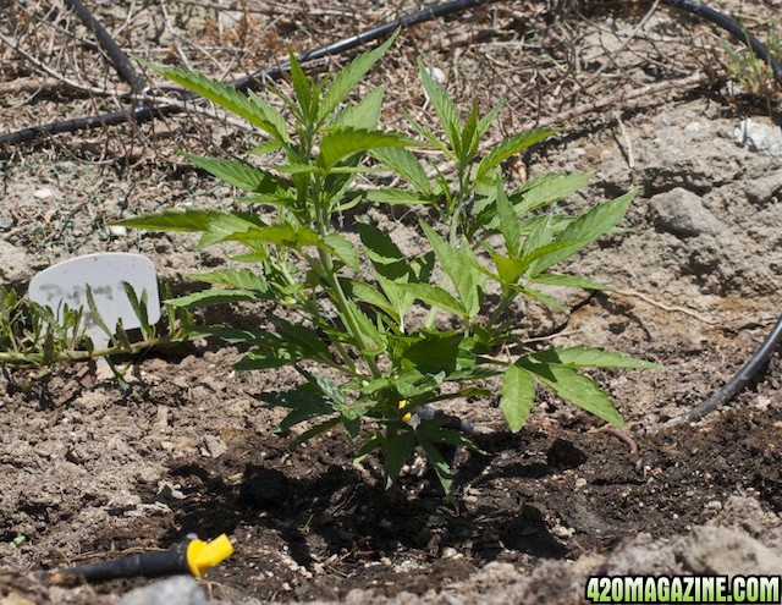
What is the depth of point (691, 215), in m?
3.693
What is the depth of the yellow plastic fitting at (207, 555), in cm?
219.3
